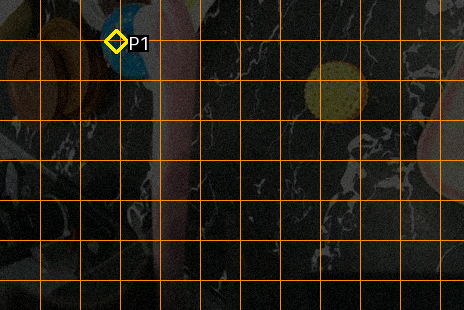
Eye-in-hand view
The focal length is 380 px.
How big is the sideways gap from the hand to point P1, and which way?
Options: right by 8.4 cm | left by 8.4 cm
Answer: left by 8.4 cm
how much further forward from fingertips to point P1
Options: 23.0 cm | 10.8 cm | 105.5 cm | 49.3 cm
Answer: 23.0 cm
